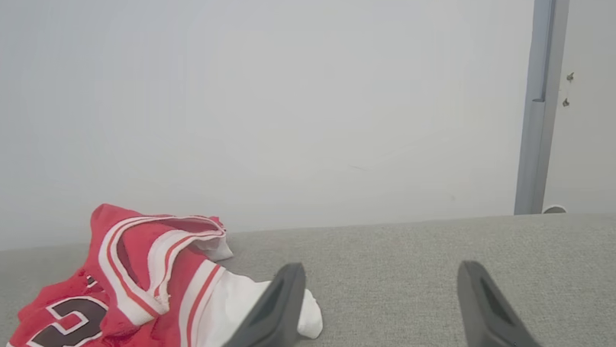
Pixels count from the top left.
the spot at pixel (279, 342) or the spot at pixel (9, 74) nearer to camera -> spot at pixel (279, 342)
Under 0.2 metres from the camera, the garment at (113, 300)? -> Nope
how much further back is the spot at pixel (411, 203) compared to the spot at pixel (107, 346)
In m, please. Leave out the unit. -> 0.36
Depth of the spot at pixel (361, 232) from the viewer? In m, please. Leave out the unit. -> 0.40
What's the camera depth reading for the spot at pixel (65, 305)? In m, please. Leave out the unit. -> 0.29
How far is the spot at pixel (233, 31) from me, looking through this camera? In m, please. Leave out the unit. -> 0.55
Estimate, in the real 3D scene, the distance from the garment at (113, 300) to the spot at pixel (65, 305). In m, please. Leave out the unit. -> 0.05
